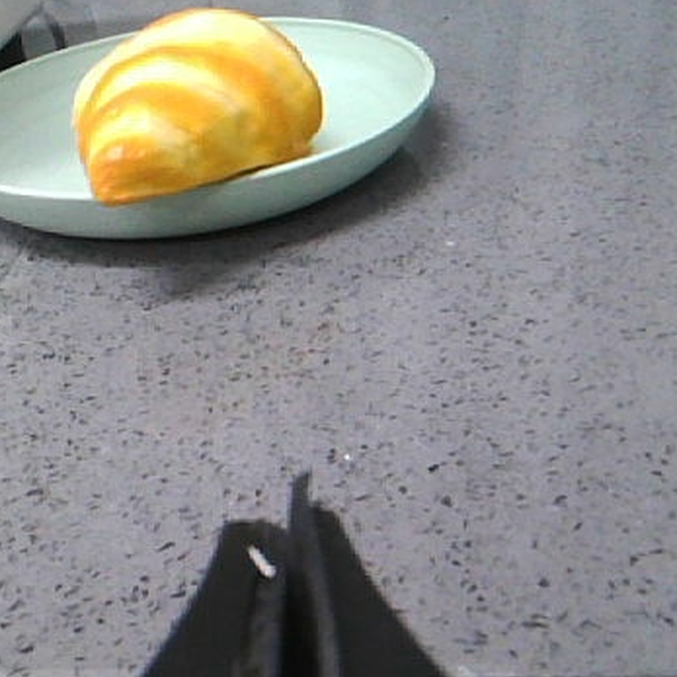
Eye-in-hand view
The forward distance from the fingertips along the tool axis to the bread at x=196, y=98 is 0.189 metres.
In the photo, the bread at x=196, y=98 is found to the left of the gripper.
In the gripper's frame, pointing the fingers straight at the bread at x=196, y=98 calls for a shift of 0.025 metres left and 0.035 metres up.
